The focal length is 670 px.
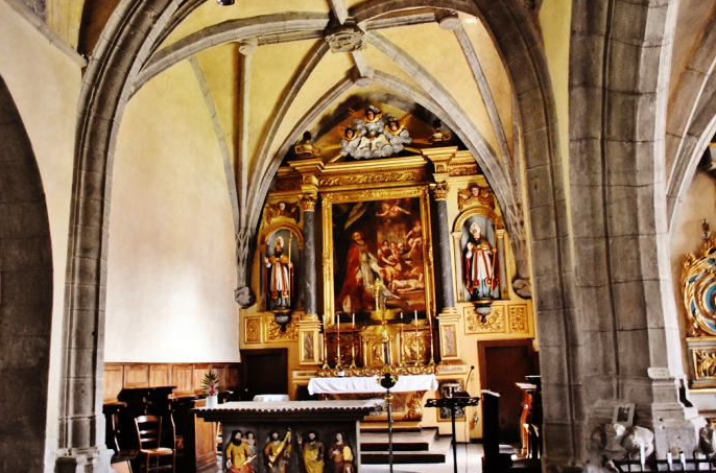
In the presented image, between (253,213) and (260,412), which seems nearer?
(260,412)

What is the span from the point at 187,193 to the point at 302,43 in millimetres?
3062

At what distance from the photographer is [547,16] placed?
5.74m

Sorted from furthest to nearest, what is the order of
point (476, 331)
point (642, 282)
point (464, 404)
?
point (476, 331), point (464, 404), point (642, 282)

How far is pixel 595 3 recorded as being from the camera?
483cm

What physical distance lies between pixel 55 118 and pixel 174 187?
366 cm

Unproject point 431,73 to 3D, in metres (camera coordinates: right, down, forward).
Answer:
(1.25, -2.78, 11.47)

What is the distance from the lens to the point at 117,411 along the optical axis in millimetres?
7744

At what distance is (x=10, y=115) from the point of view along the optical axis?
19.7 ft

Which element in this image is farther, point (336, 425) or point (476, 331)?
point (476, 331)

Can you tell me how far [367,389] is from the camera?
11.0m

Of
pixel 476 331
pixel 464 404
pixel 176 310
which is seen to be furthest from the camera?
pixel 476 331

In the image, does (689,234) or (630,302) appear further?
(689,234)

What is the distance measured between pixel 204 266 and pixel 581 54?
25.1ft

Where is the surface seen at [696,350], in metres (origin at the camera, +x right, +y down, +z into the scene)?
(4.92, 1.65, 9.83)

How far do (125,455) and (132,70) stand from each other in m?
4.03

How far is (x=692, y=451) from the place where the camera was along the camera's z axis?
14.1 ft

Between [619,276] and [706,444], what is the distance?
1.23 m

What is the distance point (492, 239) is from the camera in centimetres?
1241

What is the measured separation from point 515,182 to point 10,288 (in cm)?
810

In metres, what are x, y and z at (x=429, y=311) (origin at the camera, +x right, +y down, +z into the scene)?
(1.29, 1.36, 12.21)

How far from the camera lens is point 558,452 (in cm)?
523

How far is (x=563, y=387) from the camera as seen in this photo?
5.30 metres
